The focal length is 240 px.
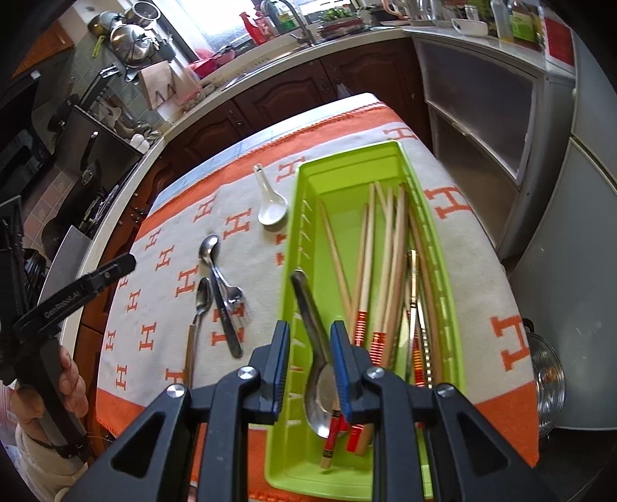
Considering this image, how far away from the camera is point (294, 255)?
19.5 cm

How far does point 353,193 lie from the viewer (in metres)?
0.26

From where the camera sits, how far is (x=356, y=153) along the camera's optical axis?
23.1 centimetres

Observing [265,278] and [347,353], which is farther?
[265,278]

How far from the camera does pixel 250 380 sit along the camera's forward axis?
0.07 meters

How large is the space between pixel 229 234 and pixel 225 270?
0.202 ft

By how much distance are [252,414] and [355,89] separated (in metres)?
0.99

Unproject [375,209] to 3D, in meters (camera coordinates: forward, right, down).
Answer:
(0.231, 0.068, -0.058)

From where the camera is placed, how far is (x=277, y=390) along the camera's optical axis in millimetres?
74

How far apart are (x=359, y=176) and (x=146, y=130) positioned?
1199mm

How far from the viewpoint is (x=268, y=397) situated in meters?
0.07

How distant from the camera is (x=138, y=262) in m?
0.42

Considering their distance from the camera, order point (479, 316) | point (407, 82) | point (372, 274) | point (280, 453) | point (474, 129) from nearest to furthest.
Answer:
point (280, 453), point (479, 316), point (372, 274), point (474, 129), point (407, 82)

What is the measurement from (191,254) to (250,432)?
268 mm

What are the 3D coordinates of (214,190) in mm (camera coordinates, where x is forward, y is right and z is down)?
(410, -180, -145)

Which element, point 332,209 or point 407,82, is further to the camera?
point 407,82

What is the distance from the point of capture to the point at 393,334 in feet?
0.51

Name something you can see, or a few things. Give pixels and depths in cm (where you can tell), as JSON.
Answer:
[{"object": "steel lid", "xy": [548, 390]}, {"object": "fork", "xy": [233, 295], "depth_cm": 25.0}, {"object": "green utensil tray", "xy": [401, 168]}, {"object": "large metal spoon", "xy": [216, 278], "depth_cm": 26.9}, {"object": "wooden-handled spoon", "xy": [201, 305], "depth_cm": 26.2}, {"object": "white ceramic spoon", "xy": [272, 205], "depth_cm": 30.2}]
